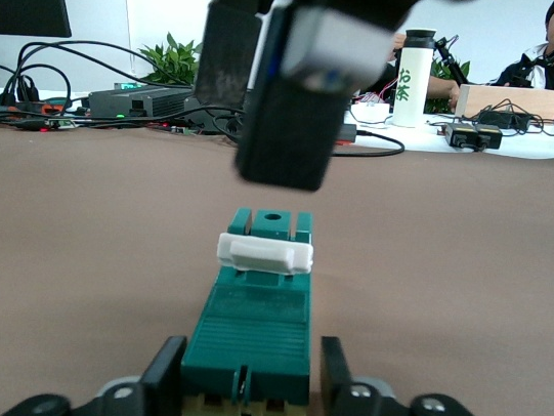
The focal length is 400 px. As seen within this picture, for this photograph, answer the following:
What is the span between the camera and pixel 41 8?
2.507 ft

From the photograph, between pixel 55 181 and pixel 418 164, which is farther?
pixel 418 164

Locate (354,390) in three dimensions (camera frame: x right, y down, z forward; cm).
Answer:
(2.3, 5.3, 11.3)

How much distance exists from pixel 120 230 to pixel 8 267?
0.253 ft

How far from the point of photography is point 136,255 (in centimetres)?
26.3

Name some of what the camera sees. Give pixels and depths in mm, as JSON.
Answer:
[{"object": "switch", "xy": [253, 340], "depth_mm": 141}]

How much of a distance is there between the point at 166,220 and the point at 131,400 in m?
0.22

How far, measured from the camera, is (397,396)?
157 mm

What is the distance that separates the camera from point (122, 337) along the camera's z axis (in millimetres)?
186

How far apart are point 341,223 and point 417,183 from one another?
0.17 metres

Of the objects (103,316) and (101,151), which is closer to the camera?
(103,316)

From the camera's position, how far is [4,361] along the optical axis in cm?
16.8

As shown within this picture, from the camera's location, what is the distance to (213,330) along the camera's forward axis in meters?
0.15

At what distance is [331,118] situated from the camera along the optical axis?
0.415 feet

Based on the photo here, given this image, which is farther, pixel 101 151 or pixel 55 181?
pixel 101 151

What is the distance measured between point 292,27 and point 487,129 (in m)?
0.77

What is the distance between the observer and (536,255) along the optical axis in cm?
28.6

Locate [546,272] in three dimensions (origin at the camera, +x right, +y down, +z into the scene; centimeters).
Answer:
(18.3, 4.4, 26.2)
